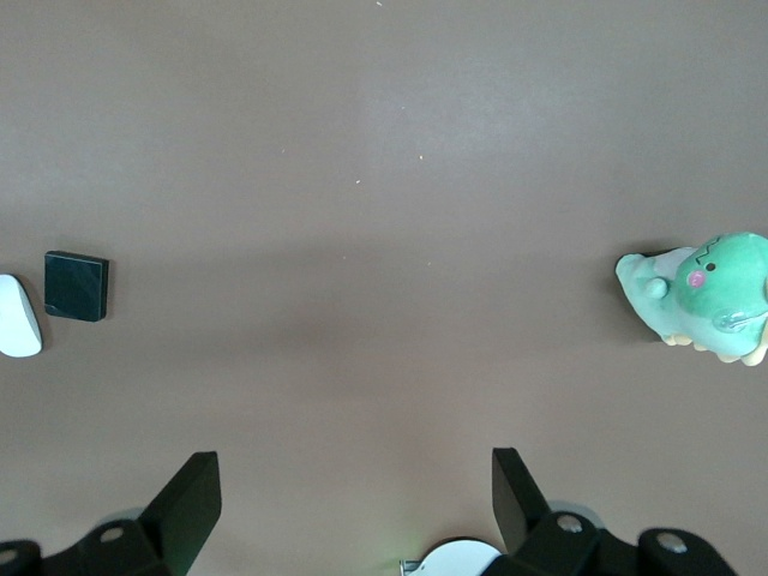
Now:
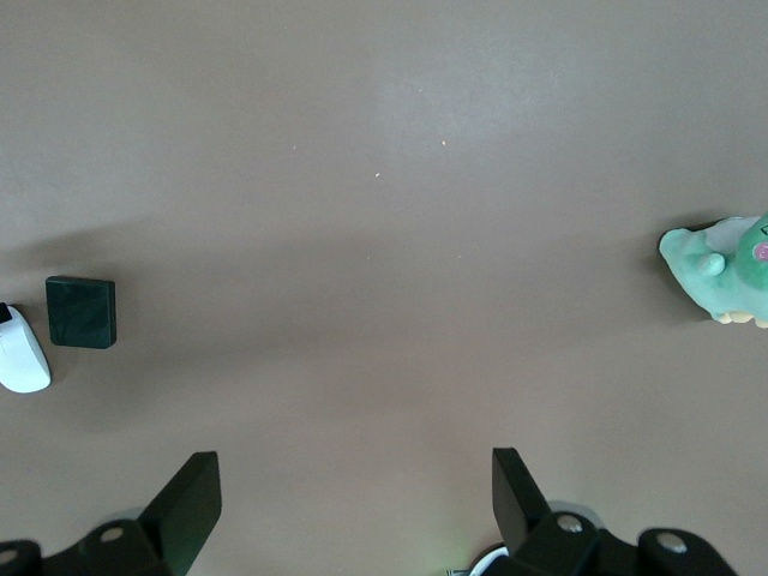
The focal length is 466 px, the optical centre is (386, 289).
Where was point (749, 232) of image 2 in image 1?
[686, 261]
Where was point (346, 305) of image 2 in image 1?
[320, 300]
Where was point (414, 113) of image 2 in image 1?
[396, 128]
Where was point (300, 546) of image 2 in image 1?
[262, 525]
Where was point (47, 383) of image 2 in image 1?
[38, 349]
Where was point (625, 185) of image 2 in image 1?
[587, 209]
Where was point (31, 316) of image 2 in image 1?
[28, 285]
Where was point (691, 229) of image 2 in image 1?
[645, 255]
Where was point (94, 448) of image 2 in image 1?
[76, 414]
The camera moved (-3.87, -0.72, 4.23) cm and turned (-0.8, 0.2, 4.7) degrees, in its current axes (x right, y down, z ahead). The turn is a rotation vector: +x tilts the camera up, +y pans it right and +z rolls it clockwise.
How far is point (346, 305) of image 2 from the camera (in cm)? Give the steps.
Match in image 1: (320, 300)
Lens distortion: small
With the camera's turn undone = (320, 300) rotated by (0.8, -0.2, -4.7) degrees = (319, 299)
Parallax in x = 319 - 346 = -27 px
Pixels from centre = 319 - 386 = -67 px
Depth = (focal length * move right - pixels from centre * move ahead) / parallax = (466 * (-3.87) - (-67) * 4.23) / (-27) = (-1803.42 - (-283.41)) / (-27) = -1520.01 / (-27) = 56.3 cm
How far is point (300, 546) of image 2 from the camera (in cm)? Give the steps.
Match in image 1: (262, 525)
Lens distortion: small
With the camera's turn undone = (262, 525) rotated by (0.8, -0.2, -4.7) degrees = (281, 526)
Parallax in y = 526 - 546 = -20 px
Pixels from centre = 526 - 289 = 237 px
Depth = (focal length * move down - pixels from centre * move ahead) / parallax = (466 * (-0.72) - 237 * 4.23) / (-20) = (-335.52 - 1002.51) / (-20) = -1338.03 / (-20) = 66.9 cm
